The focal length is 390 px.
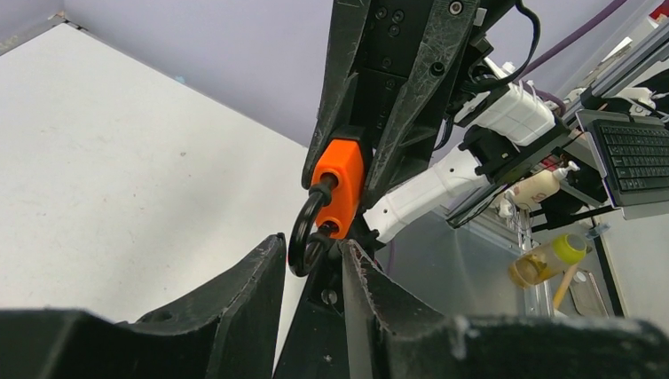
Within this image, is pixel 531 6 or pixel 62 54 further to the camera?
pixel 62 54

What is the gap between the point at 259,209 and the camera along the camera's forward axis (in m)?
0.74

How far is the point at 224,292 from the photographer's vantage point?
0.287 feet

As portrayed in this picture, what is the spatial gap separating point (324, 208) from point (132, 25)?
2.914 ft

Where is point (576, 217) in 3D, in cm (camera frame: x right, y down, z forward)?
(100.4, 11.5, 160.3)

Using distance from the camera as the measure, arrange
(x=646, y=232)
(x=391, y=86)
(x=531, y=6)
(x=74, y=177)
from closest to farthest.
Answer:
1. (x=391, y=86)
2. (x=74, y=177)
3. (x=531, y=6)
4. (x=646, y=232)

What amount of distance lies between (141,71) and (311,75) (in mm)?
374

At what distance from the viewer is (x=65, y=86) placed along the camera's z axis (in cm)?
72.9

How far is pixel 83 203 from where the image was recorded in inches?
24.01

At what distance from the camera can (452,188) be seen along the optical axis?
0.58 metres

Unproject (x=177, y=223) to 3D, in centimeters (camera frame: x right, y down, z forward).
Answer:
(-27.4, 5.9, 65.8)

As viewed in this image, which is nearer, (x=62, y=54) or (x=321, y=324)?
(x=321, y=324)

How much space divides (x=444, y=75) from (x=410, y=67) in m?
0.02

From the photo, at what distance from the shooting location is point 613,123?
656 mm

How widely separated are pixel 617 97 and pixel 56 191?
0.95 meters

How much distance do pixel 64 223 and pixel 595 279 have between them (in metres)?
2.80

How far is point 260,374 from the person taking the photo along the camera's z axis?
99mm

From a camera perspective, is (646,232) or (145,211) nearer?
(145,211)

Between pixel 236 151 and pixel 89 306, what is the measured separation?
0.40m

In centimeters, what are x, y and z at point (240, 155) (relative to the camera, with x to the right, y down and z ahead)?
(-19.8, -7.0, 80.4)

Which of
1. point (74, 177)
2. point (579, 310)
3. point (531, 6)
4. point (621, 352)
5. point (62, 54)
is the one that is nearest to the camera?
point (621, 352)

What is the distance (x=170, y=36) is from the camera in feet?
2.77

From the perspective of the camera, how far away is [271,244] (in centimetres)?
13.3
